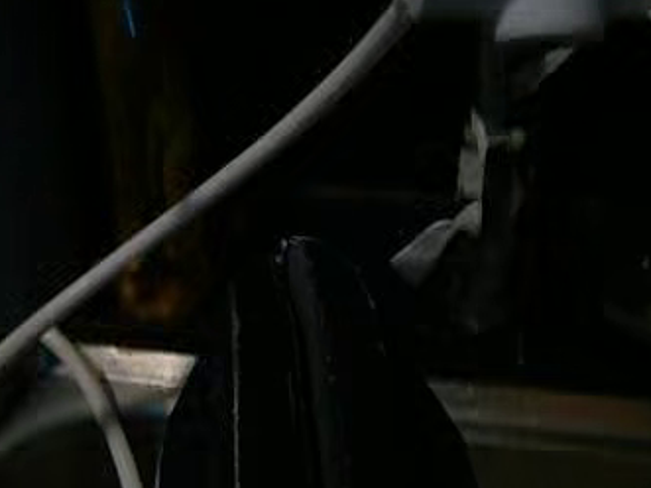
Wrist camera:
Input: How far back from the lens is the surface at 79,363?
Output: 43.7 cm.
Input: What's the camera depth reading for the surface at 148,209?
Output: 43.0 cm.
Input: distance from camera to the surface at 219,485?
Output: 7.0 cm.
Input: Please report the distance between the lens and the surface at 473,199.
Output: 41.4 cm.
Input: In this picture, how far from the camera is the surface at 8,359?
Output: 36.1 cm.
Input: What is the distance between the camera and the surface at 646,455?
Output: 41.1 cm.
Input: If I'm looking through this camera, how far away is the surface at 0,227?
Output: 41.0 cm.
